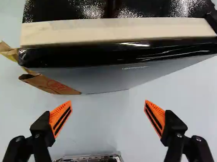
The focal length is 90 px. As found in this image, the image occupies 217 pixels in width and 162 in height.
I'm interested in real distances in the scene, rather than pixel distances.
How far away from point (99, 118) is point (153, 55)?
2.744 feet

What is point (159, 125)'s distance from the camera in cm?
13.1

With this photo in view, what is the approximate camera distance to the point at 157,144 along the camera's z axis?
0.897 metres

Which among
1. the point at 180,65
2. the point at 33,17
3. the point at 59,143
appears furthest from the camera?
the point at 59,143

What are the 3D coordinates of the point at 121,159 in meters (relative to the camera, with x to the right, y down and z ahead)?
(0.107, 0.637, 0.727)

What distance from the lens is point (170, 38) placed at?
201 mm

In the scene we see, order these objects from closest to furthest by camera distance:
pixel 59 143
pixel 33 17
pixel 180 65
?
pixel 33 17
pixel 180 65
pixel 59 143

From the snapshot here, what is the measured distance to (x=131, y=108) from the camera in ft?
3.116

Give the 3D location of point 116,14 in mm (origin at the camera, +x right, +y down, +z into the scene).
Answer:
(18, -144, 201)

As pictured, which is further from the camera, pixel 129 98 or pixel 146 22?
pixel 129 98

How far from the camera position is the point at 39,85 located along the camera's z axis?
695 mm

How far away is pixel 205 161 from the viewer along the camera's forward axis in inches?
3.15

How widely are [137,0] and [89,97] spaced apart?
2.772 ft

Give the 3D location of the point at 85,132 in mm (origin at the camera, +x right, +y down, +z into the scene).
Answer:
(-218, 491, 860)

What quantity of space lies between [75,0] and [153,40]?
18.8 centimetres

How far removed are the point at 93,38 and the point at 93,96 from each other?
2.655 feet

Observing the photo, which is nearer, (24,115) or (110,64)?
(110,64)

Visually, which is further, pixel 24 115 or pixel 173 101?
pixel 173 101

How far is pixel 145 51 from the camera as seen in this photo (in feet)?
0.649

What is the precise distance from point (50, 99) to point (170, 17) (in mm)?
1041

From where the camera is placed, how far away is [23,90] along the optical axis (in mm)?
888

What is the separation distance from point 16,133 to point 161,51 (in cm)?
125.8

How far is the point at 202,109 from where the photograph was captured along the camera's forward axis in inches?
40.38
